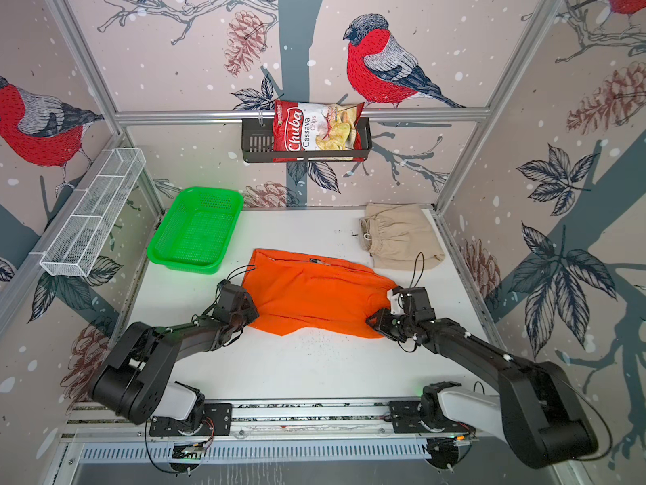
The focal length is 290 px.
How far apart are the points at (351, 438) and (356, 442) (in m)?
0.014
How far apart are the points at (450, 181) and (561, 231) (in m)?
0.483
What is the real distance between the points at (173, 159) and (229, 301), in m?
0.639
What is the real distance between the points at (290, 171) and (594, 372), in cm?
100.0
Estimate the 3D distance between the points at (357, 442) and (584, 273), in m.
0.656
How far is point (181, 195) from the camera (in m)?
1.192
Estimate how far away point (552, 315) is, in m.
0.745
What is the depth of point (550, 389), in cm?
45.1
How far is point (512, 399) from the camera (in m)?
0.428
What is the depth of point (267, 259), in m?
1.040
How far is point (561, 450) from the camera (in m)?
0.404
